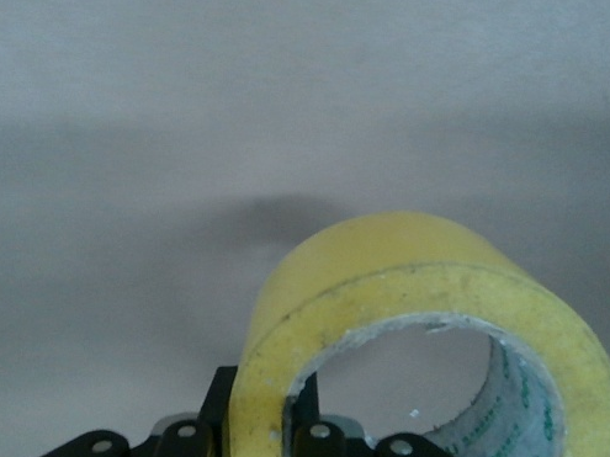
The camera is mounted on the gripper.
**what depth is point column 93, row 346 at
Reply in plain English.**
By my estimate, point column 93, row 346 is 27.1 cm from the camera.

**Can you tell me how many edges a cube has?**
A cube has twelve edges.

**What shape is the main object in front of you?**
A thick, hollow ring

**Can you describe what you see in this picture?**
A roll of yellow tape sits at the jaws of a black gripper, with a plain greyish surface behind it.

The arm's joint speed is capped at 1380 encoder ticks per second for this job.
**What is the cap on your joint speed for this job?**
It is capped at 1380 encoder ticks per second.

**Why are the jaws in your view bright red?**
They're black, not red

